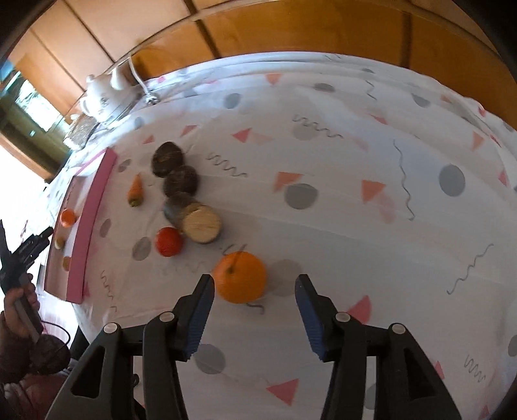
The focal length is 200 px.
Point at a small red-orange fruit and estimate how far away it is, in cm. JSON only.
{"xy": [168, 241], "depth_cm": 17.9}
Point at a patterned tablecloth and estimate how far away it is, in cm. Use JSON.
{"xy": [339, 226], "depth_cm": 16.0}
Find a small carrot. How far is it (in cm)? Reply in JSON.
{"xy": [136, 191], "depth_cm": 23.2}
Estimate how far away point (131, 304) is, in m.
0.18
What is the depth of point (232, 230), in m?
0.19
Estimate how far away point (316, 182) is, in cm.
18.2
